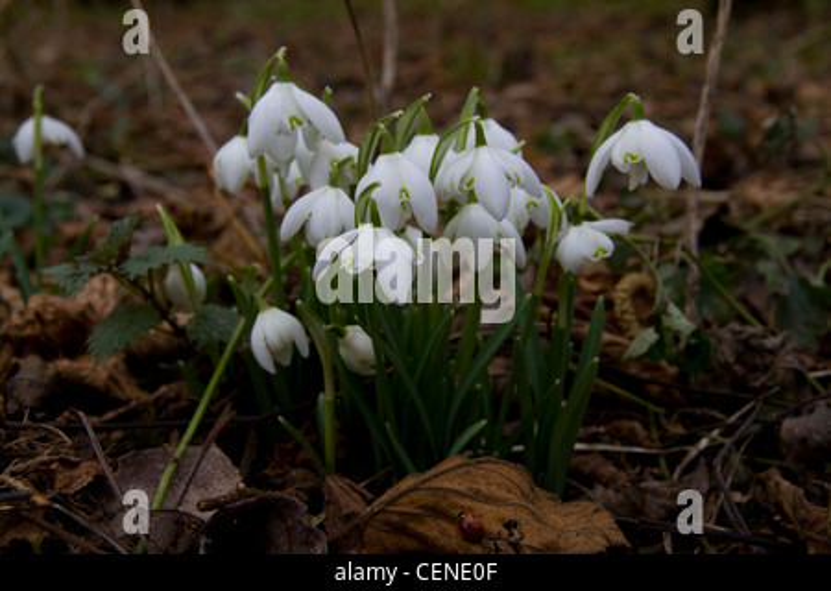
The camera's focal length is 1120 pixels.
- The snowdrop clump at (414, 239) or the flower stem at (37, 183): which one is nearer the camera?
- Between the flower stem at (37, 183) and the snowdrop clump at (414, 239), the nearer to the camera turns out to be the snowdrop clump.
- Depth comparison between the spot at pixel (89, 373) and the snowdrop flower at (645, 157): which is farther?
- Measured from the camera, the farther of the spot at pixel (89, 373) and the snowdrop flower at (645, 157) is the spot at pixel (89, 373).
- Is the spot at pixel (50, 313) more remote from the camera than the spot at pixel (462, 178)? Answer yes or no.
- yes
